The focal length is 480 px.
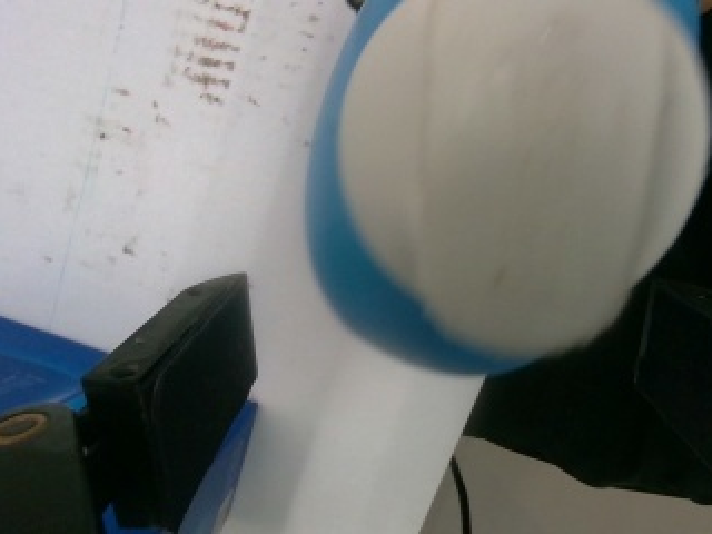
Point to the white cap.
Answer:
(526, 167)

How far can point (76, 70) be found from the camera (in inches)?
12.93

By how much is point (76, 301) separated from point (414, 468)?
0.876 feet

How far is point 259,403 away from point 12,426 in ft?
0.97

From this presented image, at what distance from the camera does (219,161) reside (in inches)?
12.84

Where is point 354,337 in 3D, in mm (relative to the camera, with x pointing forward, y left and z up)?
(335, 0, -48)

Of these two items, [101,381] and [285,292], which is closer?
[101,381]

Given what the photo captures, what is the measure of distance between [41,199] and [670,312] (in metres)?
0.38

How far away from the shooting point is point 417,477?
0.35 meters

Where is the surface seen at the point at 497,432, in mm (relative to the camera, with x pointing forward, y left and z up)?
(410, -123, -144)

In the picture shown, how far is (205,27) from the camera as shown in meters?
0.31

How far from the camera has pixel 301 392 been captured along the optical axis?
346 millimetres

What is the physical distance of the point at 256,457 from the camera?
0.36 meters

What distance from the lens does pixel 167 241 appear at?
1.113 feet

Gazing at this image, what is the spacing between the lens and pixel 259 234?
13.03 inches

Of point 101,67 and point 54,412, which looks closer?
point 54,412

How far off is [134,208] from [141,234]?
18 millimetres

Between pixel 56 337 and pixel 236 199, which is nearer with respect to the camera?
pixel 236 199
